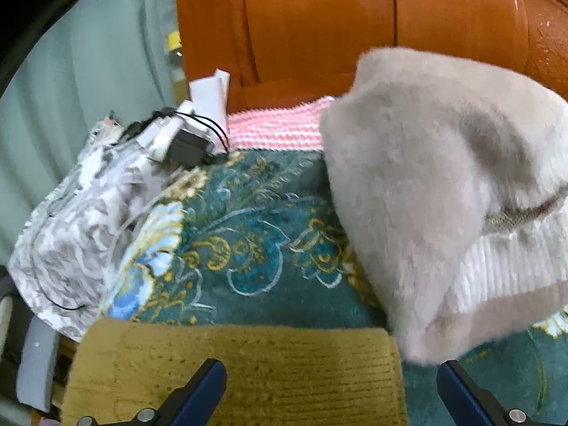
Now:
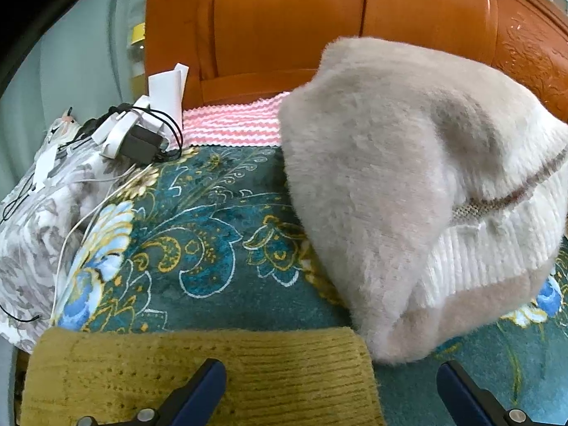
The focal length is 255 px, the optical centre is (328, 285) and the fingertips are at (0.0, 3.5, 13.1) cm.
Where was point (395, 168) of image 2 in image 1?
[426, 182]
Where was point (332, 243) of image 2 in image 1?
[371, 249]
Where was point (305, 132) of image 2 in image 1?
[344, 144]
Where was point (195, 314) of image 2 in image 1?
[242, 310]
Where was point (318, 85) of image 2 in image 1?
[354, 98]
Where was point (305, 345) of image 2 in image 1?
[341, 342]
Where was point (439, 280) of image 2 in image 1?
[471, 287]
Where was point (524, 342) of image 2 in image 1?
[553, 352]
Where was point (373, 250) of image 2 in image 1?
[407, 259]
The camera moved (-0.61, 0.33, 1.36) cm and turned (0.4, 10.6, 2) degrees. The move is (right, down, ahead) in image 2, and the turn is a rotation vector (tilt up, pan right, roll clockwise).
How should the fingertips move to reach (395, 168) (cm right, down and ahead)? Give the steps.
Same point in image 1: (426, 182)
Lens distortion: too large to triangulate
Depth ≈ 11.9 cm
Right of the camera ≈ 3.4 cm
Down from the camera ≈ -6.1 cm
Offset = (right, down, depth) - fingertips = (3.4, -6.1, 11.9) - (0.0, 3.5, 13.1) = (3.4, -9.6, -1.2) cm
Between the fingers? no
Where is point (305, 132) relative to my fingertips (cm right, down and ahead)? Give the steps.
Same point in image 1: (344, 144)
Lens distortion: too large to triangulate
Depth ≈ 15.2 cm
Right of the camera ≈ -1.6 cm
Down from the camera ≈ -10.5 cm
Offset = (right, down, depth) - fingertips = (-1.6, -10.5, 15.2) - (0.0, 3.5, 13.1) = (-1.6, -14.0, 2.1) cm
Between the fingers? no
